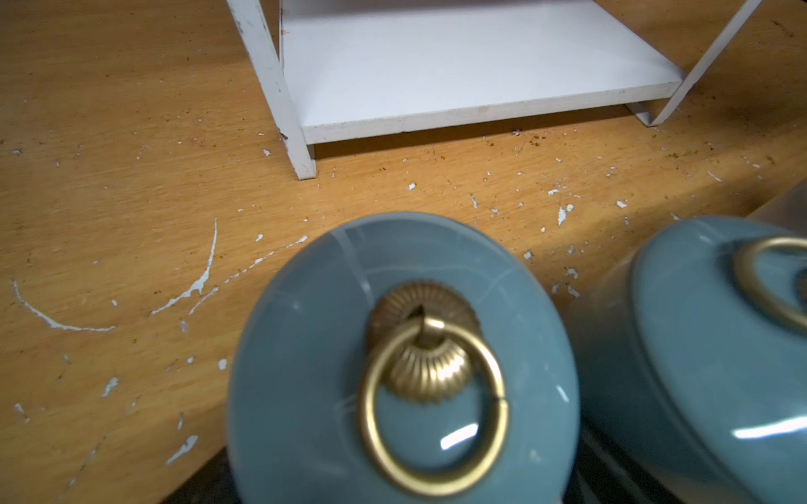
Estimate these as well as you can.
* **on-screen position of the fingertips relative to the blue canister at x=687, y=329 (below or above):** below
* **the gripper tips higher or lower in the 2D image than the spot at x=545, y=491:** higher
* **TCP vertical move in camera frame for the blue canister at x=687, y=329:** up
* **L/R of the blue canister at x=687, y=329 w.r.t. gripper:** right
